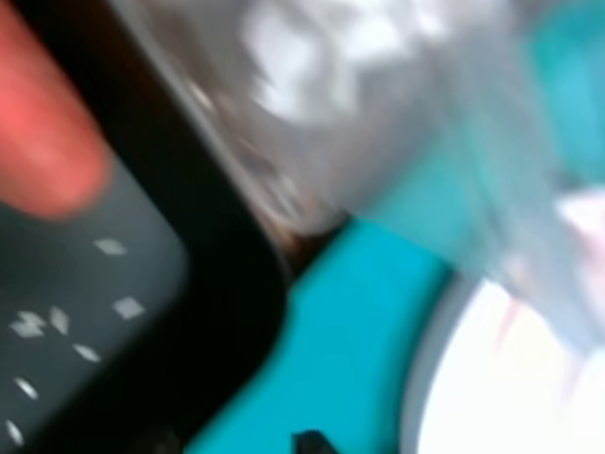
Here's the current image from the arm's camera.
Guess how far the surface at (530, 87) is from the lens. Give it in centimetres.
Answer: About 23.8 cm
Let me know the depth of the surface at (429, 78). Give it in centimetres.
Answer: About 20.5 cm
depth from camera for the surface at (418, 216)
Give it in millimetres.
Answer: About 225 mm
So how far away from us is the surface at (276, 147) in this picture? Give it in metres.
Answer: About 0.173 m
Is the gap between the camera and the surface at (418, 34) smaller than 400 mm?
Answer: Yes
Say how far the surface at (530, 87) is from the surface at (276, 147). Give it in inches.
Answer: About 4.7 in
